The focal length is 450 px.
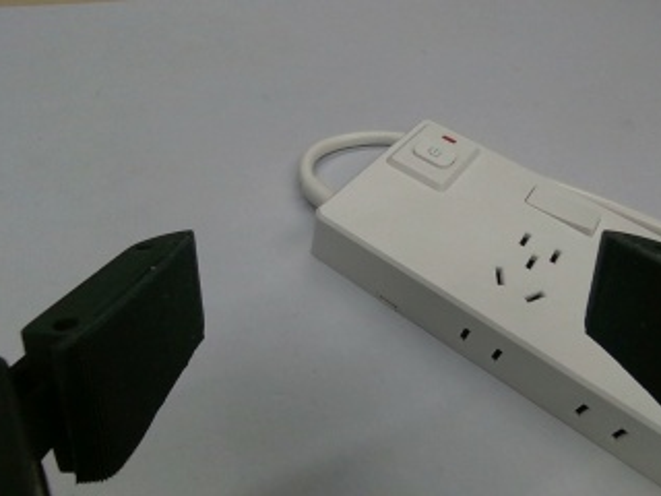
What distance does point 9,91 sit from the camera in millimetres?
245

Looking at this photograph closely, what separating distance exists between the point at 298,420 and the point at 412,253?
6.9cm

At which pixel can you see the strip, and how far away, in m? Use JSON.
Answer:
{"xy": [505, 300], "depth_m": 0.150}

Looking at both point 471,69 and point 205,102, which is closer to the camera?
point 205,102

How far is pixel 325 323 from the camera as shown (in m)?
0.169

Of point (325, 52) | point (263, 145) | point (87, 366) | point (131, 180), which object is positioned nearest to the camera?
point (87, 366)

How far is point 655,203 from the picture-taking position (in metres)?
0.222

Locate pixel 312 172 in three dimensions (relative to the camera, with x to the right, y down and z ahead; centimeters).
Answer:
(-0.8, -3.5, 20.8)

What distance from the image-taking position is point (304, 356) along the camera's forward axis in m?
0.160

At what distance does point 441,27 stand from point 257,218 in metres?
0.232

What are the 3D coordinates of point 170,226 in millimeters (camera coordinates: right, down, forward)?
(-67, -9, 194)

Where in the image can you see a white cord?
[310,160]

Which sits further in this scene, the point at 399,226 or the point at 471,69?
the point at 471,69

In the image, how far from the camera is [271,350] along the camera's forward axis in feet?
0.529

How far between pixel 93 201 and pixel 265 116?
0.095 meters

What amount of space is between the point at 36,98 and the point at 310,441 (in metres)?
0.225

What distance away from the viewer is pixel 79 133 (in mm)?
228

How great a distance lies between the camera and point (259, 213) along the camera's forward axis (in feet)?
0.660

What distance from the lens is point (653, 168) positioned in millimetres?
241
